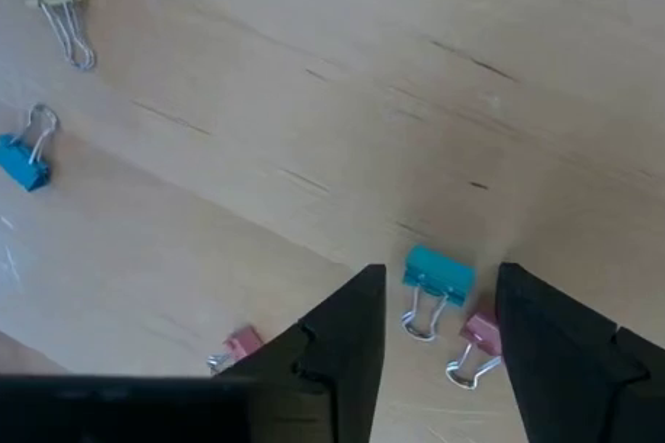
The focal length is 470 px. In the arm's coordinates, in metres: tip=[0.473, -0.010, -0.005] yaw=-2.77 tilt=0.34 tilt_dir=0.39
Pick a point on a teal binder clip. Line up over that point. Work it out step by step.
Teal binder clip: pixel (437, 279)
Going straight down, the gripper lands at: (443, 285)
Gap right in the image ≈ 0.001 m
Gap up in the image ≈ 0.006 m
Image right, in the arm's axes = (cos(yaw), sin(yaw)) = (cos(-2.77), sin(-2.77)) = (-0.932, -0.363)
Image up, in the arm's axes = (-sin(yaw), cos(yaw)) = (0.363, -0.932)
Move = gap right · image right + gap up · image up = 0.001 · (-0.932, -0.363) + 0.006 · (0.363, -0.932) = (0.001, -0.006) m
Target = tip + move = (0.473, -0.010) + (0.001, -0.006) = (0.474, -0.016) m
Distance to move = √(0.001² + (-0.006)²) = 0.006 m
Already lined up (within 0.02 m)? 0.006 < 0.02, so yes
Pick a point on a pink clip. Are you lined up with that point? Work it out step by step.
Pink clip: pixel (476, 337)
Going straight down, the gripper lands at: (443, 285)
Gap right in the image ≈ 0.009 m
Gap up in the image ≈ -0.009 m
Image right, in the arm's axes = (cos(yaw), sin(yaw)) = (cos(-2.77), sin(-2.77)) = (-0.932, -0.363)
Image up, in the arm's axes = (-sin(yaw), cos(yaw)) = (0.363, -0.932)
Move = gap right · image right + gap up · image up = 0.009 · (-0.932, -0.363) + (-0.009) · (0.363, -0.932) = (-0.012, 0.005) m
Target = tip + move = (0.473, -0.010) + (-0.012, 0.005) = (0.461, -0.005) m
Distance to move = √((-0.012)² + 0.005²) = 0.013 m
Lined up (within 0.02 m)? 0.013 < 0.02, so yes
